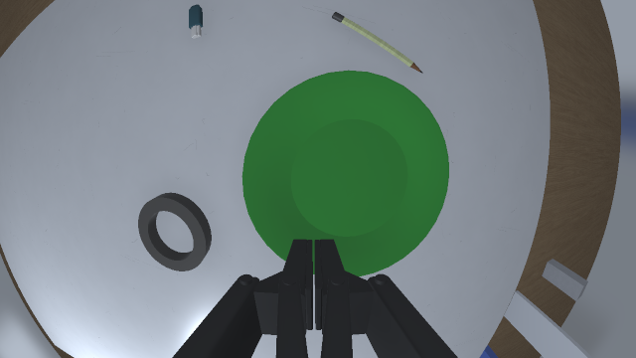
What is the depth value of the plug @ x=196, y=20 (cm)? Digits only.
22.1
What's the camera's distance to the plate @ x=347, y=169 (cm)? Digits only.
28.9
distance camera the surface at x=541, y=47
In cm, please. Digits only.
27.1
